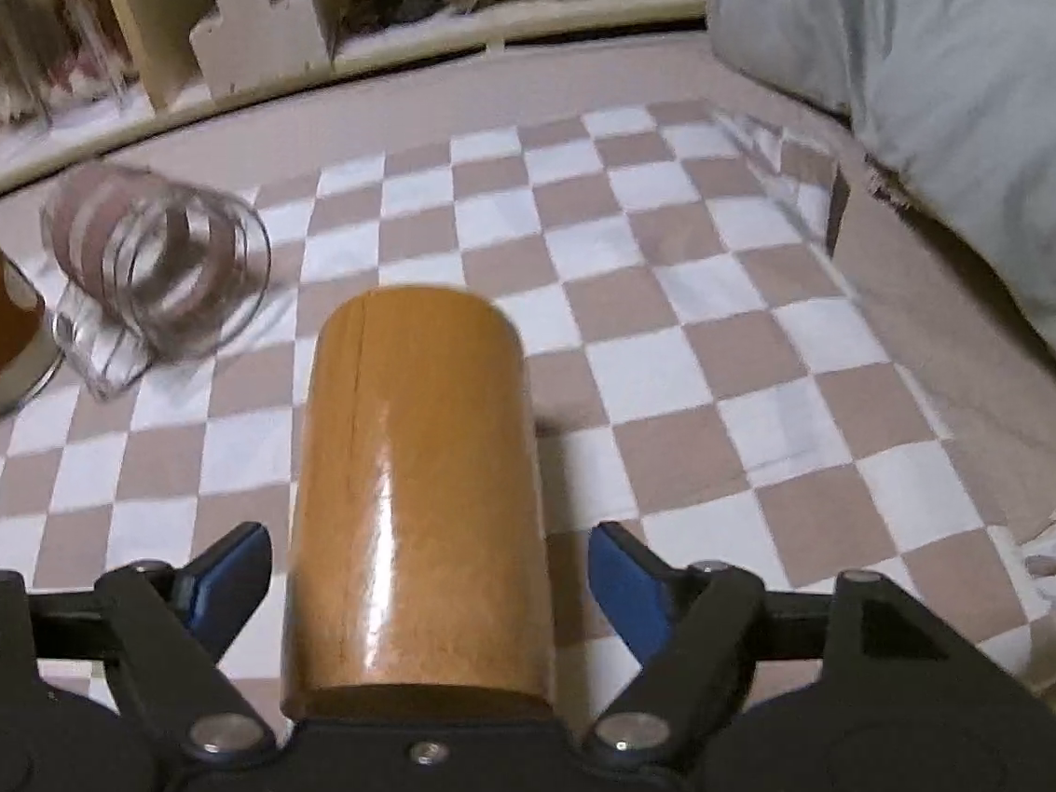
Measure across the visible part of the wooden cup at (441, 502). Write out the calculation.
Actual span ≈ 5.6 cm
Opposite edges: (297, 502), (540, 502)
Span in pixels = 540 − 297 = 243 px
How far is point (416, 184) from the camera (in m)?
0.37
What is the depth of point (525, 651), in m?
0.13
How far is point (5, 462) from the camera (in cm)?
29.7
